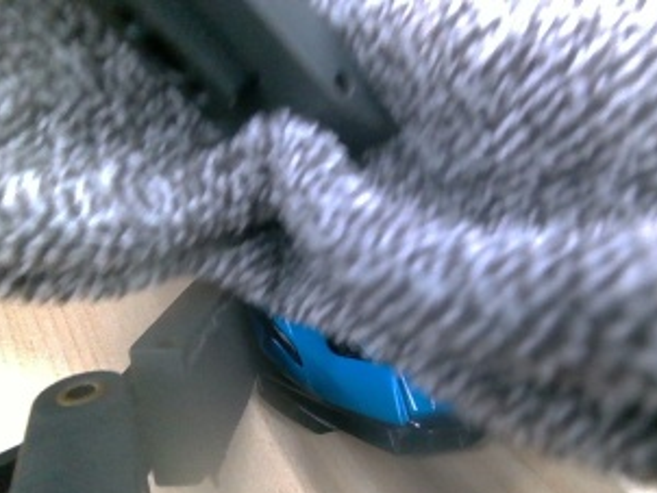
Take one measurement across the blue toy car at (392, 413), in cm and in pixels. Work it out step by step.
Actual span: about 4.1 cm
Endpoints: (264, 359), (466, 444)
Span in pixels = sqrt((466 - 264)^2 + (444 - 359)^2) = 219 px
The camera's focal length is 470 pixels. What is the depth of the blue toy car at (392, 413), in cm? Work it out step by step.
Depth = focal length * actual span / span in pixels = 470 * 4.1 / 219 = 8.8 cm
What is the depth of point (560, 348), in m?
0.042
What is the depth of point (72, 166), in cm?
6.2
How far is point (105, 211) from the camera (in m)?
0.061
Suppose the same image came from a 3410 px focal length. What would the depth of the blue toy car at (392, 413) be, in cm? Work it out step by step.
Depth = focal length * actual span / span in pixels = 3410 * 4.1 / 219 = 63.8 cm
